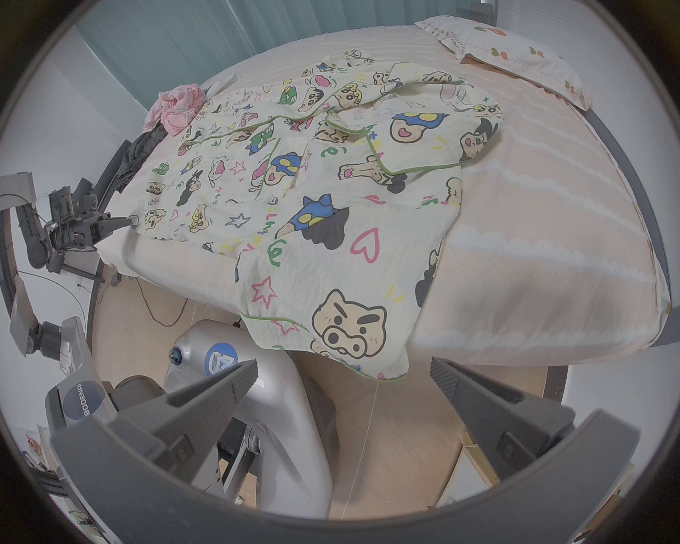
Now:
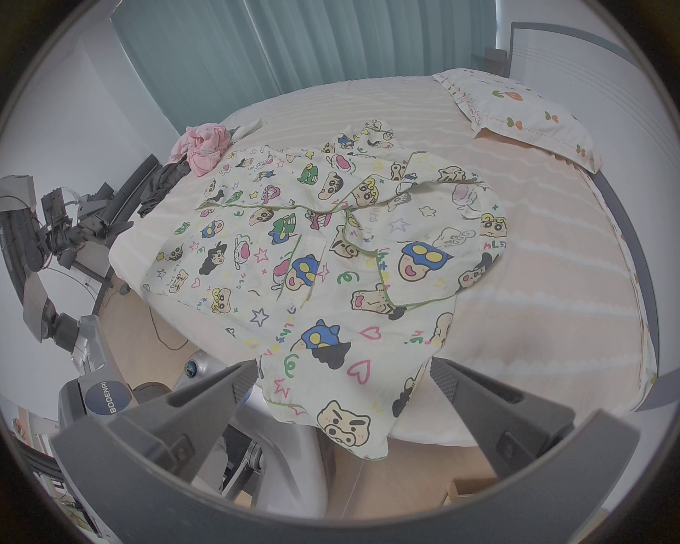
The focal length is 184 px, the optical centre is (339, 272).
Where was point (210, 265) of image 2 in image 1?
[188, 194]
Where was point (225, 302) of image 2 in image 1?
[204, 219]
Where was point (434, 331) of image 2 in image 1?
[449, 192]
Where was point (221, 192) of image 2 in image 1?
[198, 133]
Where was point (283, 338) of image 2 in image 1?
[266, 230]
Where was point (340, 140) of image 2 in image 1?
[319, 67]
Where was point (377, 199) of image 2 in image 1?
[360, 100]
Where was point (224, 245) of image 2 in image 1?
[200, 171]
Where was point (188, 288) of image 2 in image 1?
[166, 222]
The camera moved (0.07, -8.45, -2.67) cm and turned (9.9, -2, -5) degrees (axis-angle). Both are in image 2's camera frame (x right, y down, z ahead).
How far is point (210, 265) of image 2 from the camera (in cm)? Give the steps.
In image 1: (188, 194)
Lens distortion: too large to triangulate
Estimated depth ≈ 26.9 cm
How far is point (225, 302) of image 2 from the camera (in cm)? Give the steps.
In image 1: (204, 219)
Lens distortion: too large to triangulate
Estimated depth ≈ 22.8 cm
